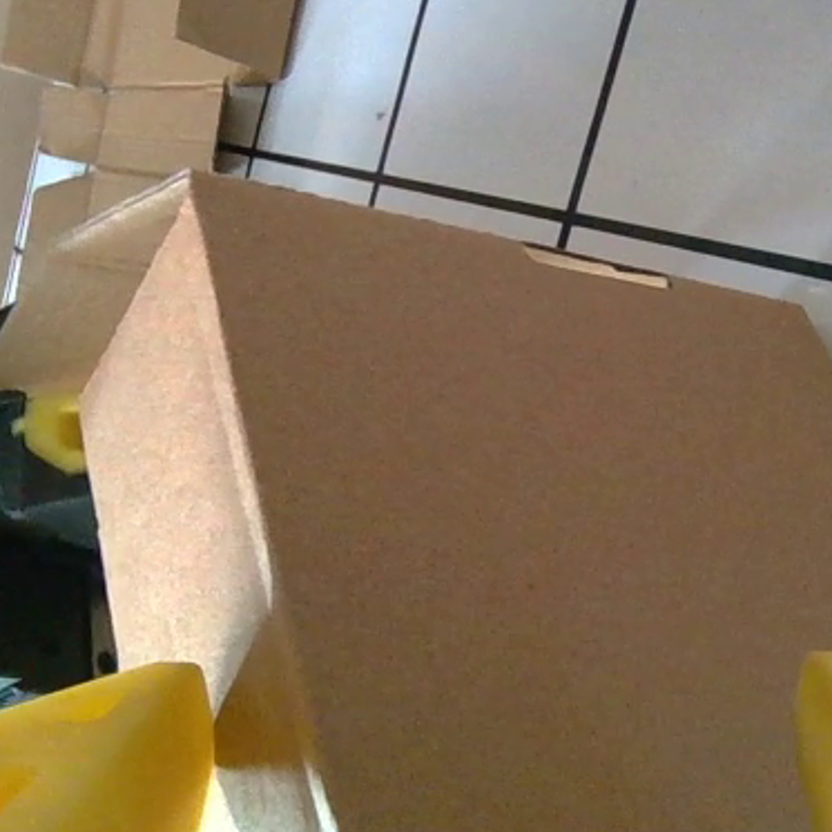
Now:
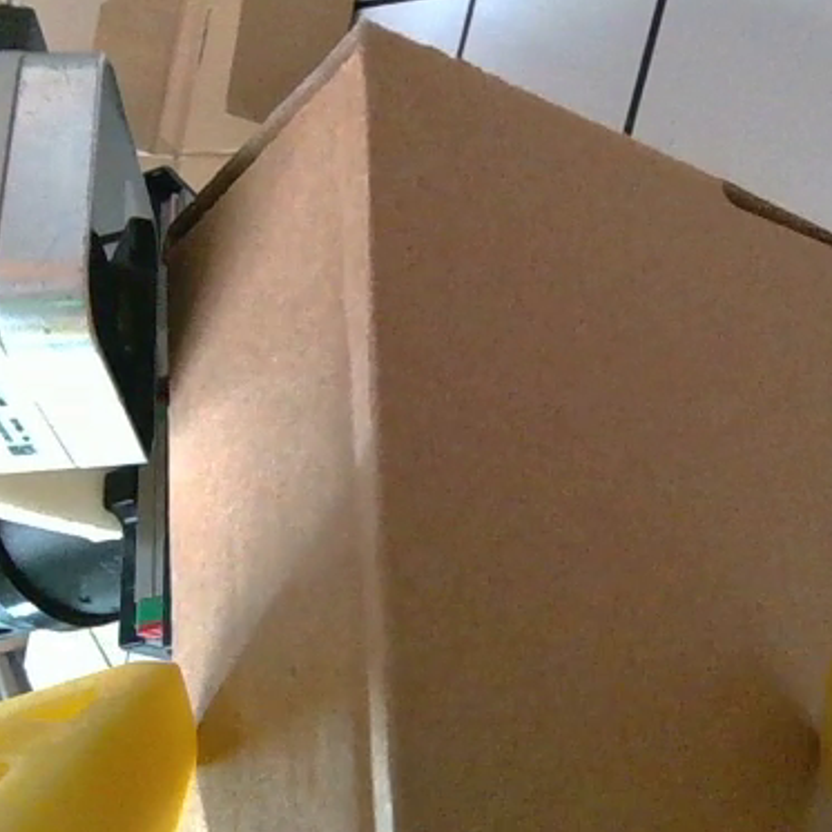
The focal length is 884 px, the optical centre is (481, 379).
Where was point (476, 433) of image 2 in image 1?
moved
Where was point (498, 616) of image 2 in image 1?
moved
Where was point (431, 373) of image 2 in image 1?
moved
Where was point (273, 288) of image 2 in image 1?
moved
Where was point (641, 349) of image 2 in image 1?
moved
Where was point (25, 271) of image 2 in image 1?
moved
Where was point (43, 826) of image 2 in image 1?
on the gripper
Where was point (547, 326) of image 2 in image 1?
moved
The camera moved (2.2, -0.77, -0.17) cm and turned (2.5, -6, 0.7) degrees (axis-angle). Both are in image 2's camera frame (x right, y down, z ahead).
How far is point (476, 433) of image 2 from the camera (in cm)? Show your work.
Match in image 1: it moved, so can't triangulate
Depth ~ 8.1 cm
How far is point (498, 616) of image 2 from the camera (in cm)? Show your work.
Match in image 1: it moved, so can't triangulate
Depth ~ 7.7 cm
